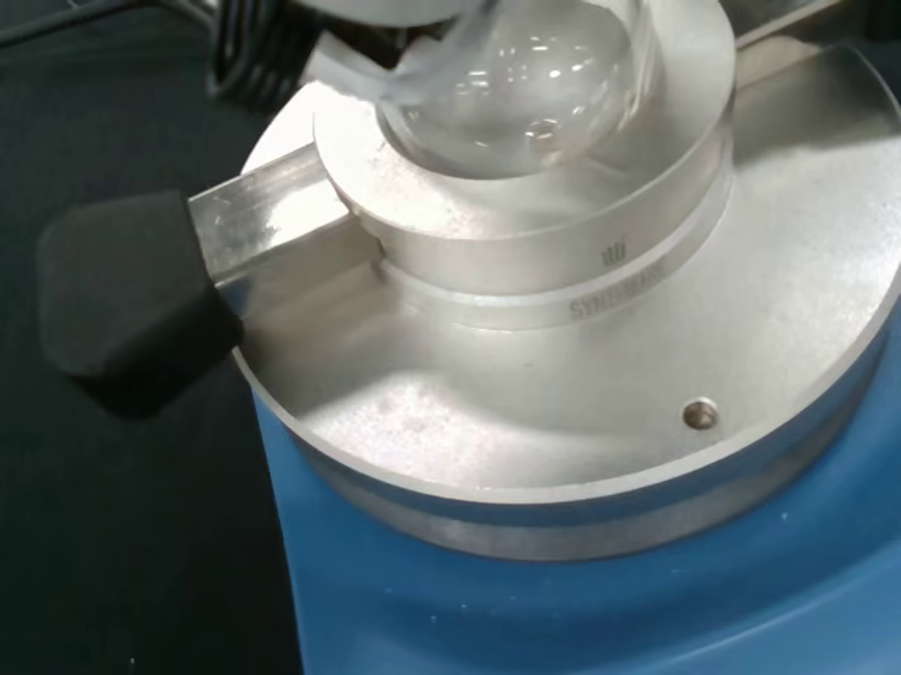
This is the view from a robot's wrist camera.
Input: Find the true width of the black knob at pixel (128, 301).
1. 0.020 m
2. 0.030 m
Output: 2
